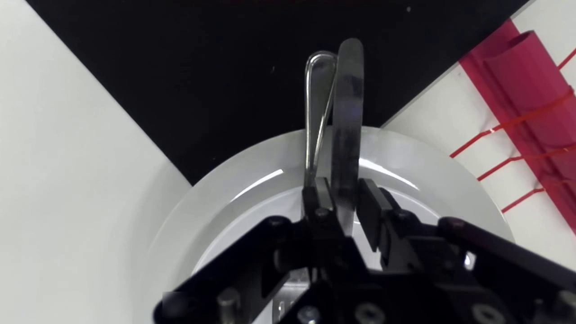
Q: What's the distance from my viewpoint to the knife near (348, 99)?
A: 16.1 cm.
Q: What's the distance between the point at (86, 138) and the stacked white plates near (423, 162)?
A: 20.1 cm.
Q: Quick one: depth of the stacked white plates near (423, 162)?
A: 19.2 cm.
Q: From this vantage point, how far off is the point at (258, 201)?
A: 18.9 cm.
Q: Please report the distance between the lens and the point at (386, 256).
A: 12.6 cm.
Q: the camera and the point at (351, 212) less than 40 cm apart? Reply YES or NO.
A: YES.
